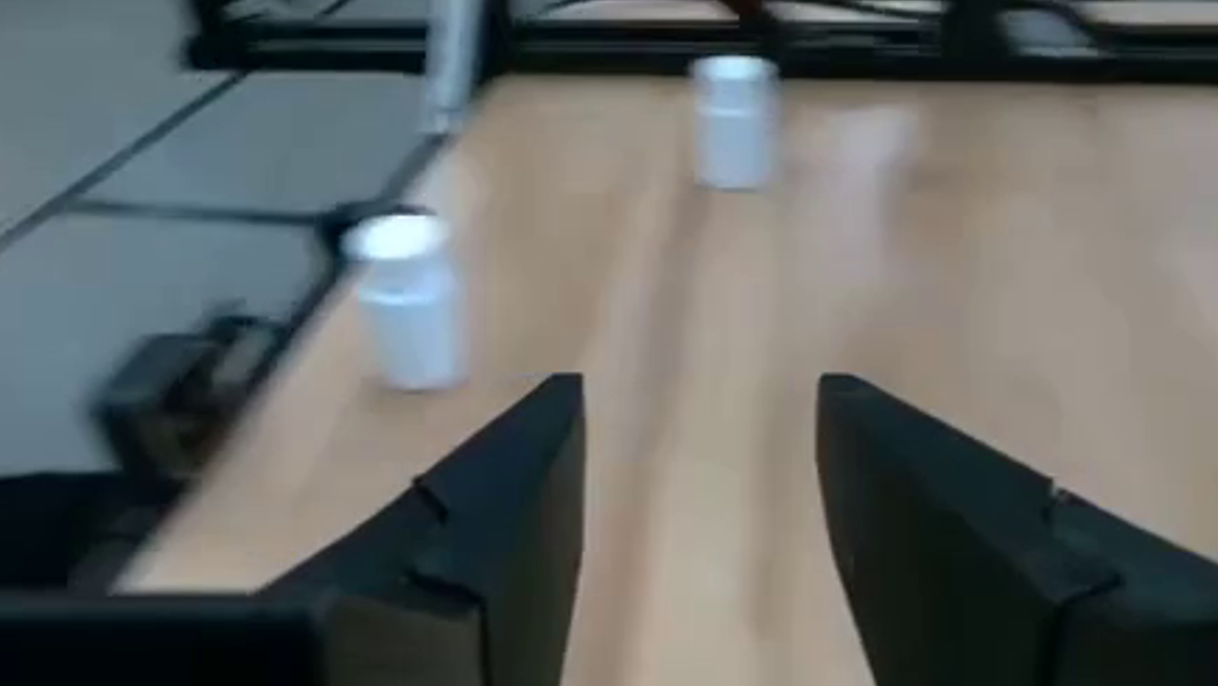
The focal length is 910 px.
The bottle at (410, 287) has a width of 4.0 cm.
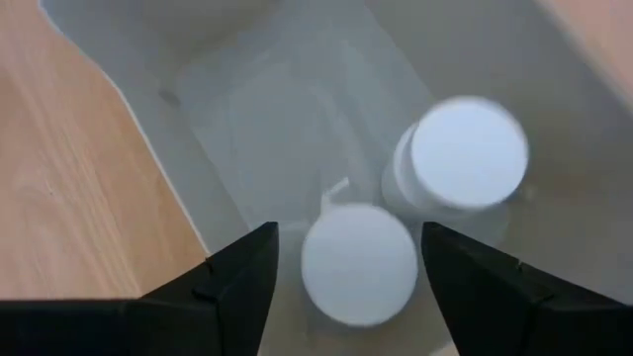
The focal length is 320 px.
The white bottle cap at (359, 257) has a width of 3.4 cm.
